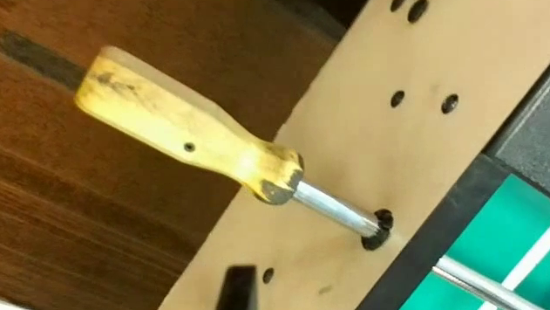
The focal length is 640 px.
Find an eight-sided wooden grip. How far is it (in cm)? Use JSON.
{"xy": [131, 96], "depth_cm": 32.2}
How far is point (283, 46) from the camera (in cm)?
125.6
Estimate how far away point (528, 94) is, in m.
0.347
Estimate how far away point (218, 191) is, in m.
1.352
